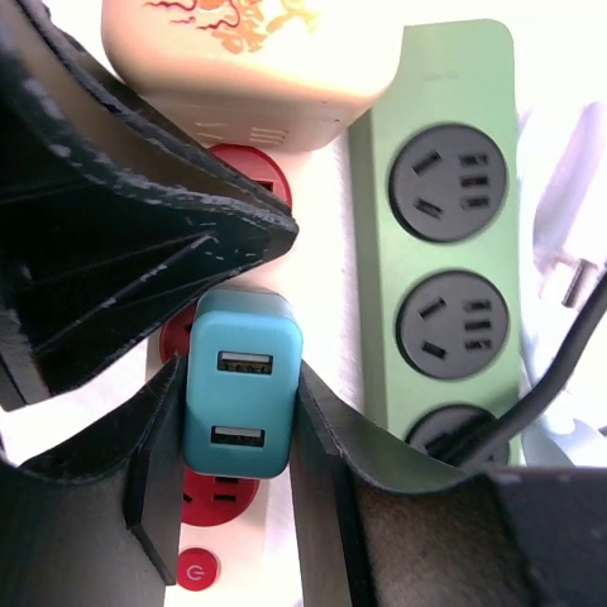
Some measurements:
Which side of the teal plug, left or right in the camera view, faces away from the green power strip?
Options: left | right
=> left
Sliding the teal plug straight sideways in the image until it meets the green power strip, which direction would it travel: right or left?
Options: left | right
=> right
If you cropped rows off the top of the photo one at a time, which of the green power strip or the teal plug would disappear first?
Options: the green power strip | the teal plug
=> the green power strip
